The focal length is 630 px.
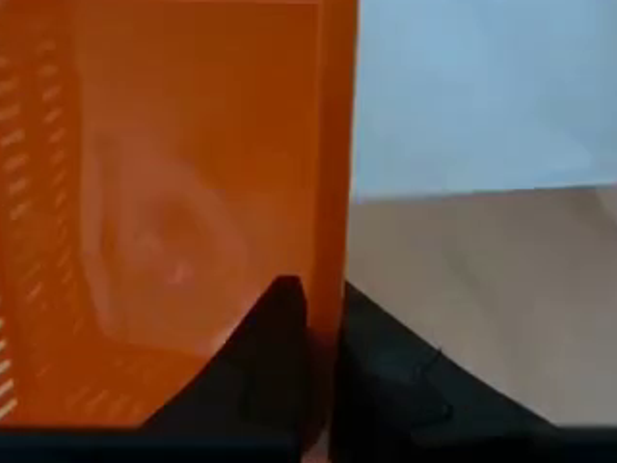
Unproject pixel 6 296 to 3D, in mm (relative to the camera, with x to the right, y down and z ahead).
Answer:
(-85, 18, 169)

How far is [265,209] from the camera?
0.566ft

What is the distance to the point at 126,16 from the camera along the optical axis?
16.4 cm

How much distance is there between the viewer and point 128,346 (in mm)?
189

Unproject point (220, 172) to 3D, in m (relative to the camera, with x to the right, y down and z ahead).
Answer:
(-0.025, -0.016, 0.172)

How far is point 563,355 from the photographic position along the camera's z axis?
29.6cm

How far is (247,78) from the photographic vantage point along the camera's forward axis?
16.4 cm

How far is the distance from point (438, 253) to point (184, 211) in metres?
0.167

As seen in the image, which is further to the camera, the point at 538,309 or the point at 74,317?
the point at 538,309

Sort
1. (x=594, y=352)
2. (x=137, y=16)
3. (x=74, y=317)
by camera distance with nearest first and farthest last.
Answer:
(x=137, y=16)
(x=74, y=317)
(x=594, y=352)

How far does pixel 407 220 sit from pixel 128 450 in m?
0.287

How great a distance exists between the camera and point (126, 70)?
0.169m

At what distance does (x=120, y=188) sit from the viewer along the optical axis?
0.179 metres

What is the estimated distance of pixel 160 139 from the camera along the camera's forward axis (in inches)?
6.81

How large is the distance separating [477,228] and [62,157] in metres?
0.201

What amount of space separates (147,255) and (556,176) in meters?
0.199

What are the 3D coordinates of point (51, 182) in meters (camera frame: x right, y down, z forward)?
(-0.074, -0.014, 0.174)

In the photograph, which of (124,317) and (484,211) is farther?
(484,211)

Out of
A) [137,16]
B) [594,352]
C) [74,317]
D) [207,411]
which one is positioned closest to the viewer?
[207,411]

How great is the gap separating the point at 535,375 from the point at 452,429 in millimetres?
260

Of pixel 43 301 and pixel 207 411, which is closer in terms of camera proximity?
pixel 207 411

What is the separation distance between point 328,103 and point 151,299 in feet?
0.415

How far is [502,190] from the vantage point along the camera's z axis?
302 millimetres
